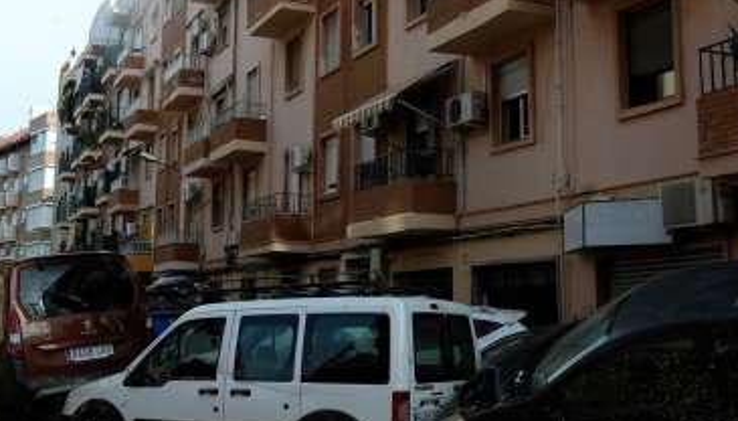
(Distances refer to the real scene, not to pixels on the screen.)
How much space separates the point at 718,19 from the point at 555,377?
22.9ft

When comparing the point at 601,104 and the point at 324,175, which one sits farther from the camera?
the point at 324,175

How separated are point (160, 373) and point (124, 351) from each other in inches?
85.6

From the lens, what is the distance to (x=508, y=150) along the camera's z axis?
601 inches

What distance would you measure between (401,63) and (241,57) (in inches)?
448

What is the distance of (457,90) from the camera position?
16.8 m

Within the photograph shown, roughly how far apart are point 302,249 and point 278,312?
14209mm

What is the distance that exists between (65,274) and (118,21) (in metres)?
45.0

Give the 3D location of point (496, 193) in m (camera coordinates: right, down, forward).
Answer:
(2.15, -0.28, 15.51)

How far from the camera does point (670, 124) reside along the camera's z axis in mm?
12209

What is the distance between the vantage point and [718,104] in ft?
34.3

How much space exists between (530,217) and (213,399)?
310 inches

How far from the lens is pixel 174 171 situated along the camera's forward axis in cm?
3570

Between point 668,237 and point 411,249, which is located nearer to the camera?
point 668,237

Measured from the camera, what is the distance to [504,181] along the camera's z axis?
15332 mm

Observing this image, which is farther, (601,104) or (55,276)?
(601,104)

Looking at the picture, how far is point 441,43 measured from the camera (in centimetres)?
1571

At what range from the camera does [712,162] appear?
10.5 meters

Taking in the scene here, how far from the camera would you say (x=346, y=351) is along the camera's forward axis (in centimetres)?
739

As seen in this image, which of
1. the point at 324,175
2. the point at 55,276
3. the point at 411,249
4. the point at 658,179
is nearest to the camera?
the point at 55,276

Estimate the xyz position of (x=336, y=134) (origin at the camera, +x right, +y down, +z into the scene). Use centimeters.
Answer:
(-78, -179, 2165)

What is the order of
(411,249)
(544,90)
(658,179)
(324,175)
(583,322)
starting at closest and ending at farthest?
(583,322) → (658,179) → (544,90) → (411,249) → (324,175)

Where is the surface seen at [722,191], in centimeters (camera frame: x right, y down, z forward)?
(423, -22, 1108)
